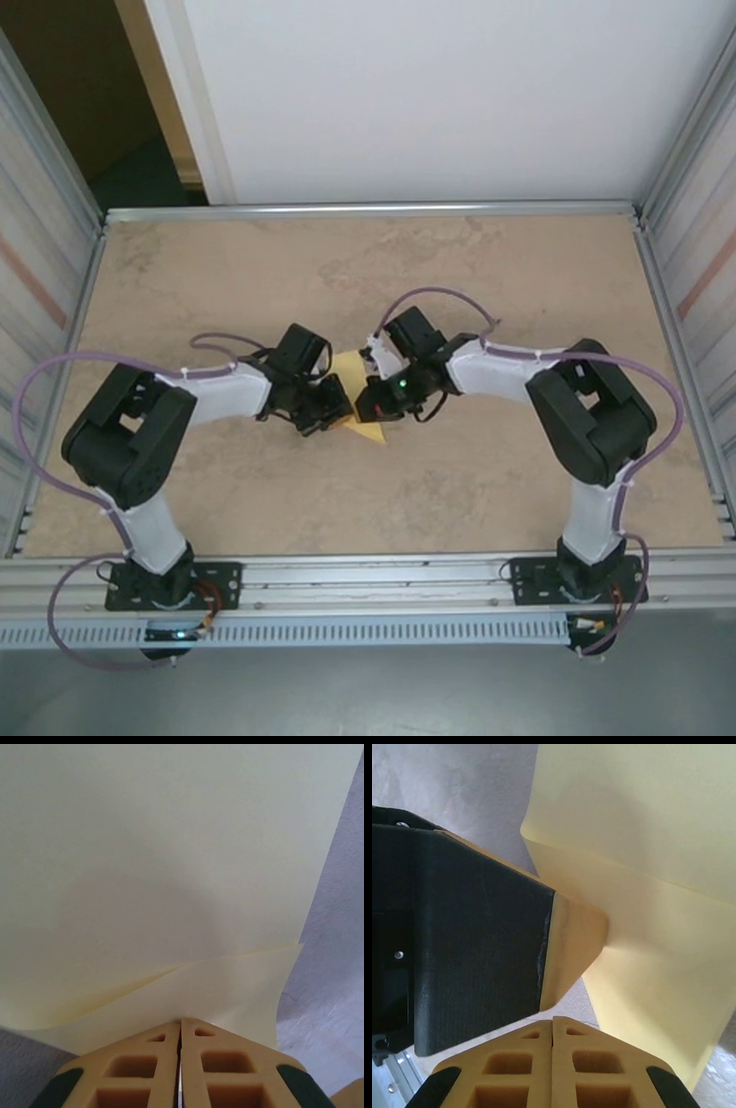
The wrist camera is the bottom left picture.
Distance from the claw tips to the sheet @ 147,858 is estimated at 2.3 in.
